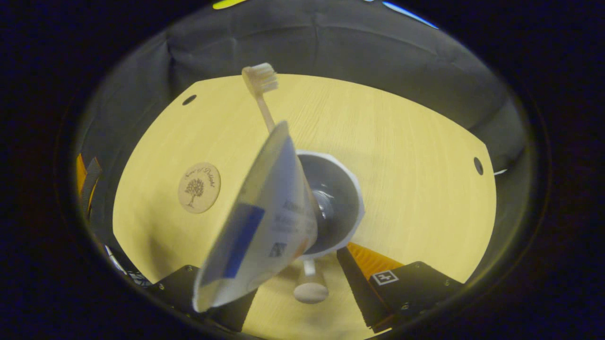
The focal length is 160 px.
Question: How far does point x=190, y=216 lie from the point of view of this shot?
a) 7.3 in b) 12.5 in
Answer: a

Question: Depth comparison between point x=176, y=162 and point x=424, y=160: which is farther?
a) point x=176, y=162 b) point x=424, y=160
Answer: a

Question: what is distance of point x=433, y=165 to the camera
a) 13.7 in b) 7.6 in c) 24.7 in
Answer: b

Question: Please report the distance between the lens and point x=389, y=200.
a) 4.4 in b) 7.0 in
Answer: b

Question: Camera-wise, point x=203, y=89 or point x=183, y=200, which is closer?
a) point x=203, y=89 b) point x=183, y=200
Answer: b

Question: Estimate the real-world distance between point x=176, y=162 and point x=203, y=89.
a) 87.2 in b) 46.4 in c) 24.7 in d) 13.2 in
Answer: d

